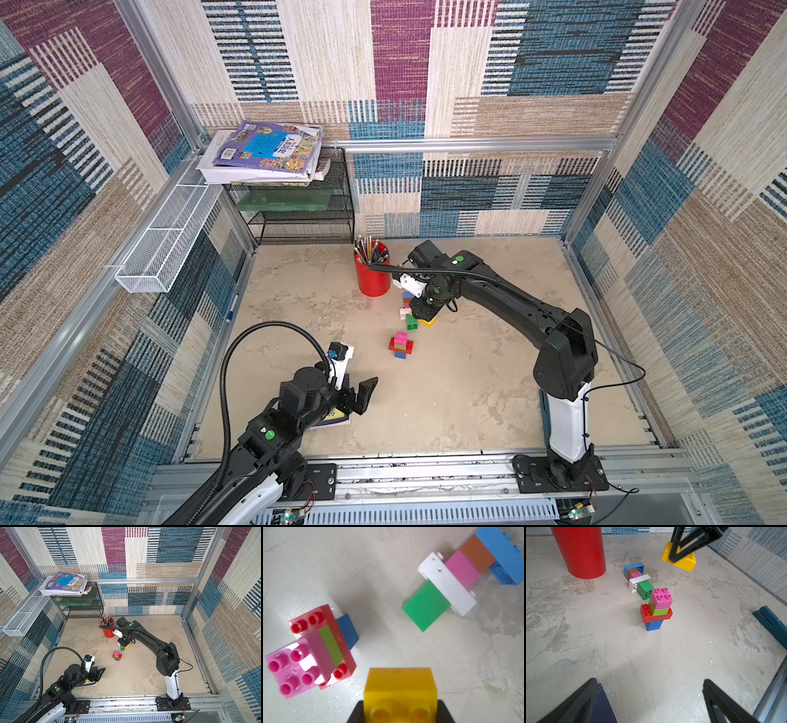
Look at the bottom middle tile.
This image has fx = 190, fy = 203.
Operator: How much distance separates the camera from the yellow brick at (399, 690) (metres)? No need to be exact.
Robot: Close to 0.08 m.
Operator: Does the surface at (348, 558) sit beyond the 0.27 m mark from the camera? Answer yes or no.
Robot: no
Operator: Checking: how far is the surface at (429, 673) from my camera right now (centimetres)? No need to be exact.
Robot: Its depth is about 9 cm.
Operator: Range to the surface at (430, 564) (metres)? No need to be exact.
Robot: Estimated at 0.18 m.
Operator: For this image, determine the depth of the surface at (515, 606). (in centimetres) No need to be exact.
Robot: About 22 cm from the camera.
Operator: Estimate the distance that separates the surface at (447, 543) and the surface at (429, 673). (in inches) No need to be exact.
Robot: Roughly 6 in.
